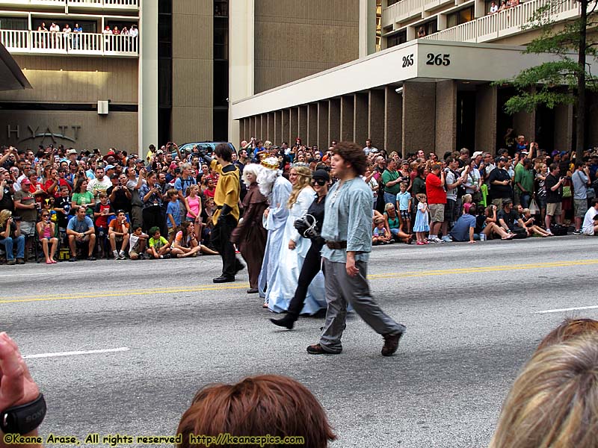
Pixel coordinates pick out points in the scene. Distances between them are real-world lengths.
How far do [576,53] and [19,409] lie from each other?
1028 inches

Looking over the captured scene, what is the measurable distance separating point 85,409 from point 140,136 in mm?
38385

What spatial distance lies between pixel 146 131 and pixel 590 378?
140ft

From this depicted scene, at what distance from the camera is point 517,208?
1928 centimetres

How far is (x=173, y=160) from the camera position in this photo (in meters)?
22.2

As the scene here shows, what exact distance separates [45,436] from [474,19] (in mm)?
34569

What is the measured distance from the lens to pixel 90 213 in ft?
53.9

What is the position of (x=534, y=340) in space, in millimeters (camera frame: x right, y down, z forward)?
(2363, 1172, 7613)

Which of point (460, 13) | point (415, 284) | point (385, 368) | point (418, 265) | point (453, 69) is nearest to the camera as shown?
point (385, 368)

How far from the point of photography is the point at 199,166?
21.4m

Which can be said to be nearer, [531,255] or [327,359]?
[327,359]

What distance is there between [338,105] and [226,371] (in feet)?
86.7

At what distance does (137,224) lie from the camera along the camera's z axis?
54.3ft

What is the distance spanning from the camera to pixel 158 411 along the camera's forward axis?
215 inches

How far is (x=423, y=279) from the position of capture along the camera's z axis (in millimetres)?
11617

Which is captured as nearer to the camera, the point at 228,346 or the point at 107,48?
the point at 228,346

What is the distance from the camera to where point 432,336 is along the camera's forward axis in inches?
307

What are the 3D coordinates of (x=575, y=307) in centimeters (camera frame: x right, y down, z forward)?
(339, 102, 931)

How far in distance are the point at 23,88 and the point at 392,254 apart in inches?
1095

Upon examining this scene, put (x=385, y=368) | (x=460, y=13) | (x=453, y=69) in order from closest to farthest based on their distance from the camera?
(x=385, y=368) → (x=453, y=69) → (x=460, y=13)

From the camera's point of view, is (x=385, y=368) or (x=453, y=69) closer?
(x=385, y=368)

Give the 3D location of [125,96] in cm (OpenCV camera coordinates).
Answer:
(-984, -722, 4303)

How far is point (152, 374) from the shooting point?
6453 millimetres
